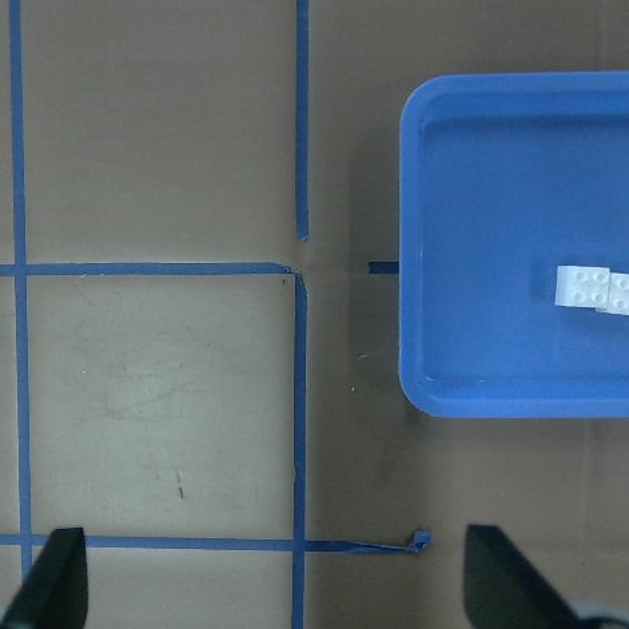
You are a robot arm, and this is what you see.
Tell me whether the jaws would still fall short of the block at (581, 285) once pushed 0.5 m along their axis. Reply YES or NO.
NO

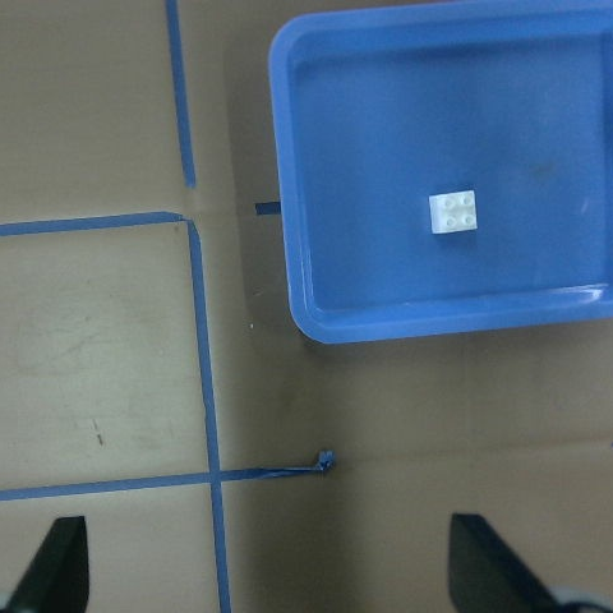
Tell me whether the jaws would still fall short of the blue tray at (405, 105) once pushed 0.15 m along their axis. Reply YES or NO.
YES

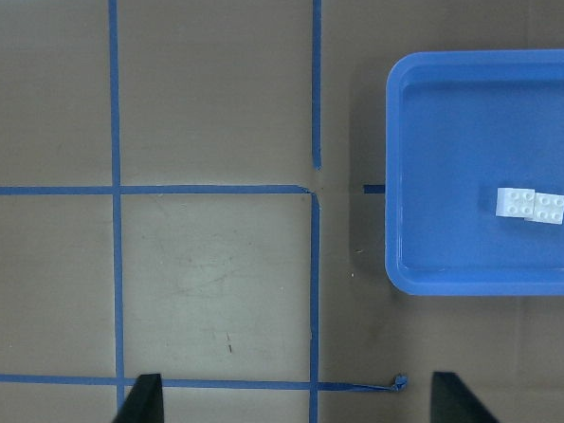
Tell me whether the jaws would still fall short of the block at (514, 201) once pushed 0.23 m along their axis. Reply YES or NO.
YES

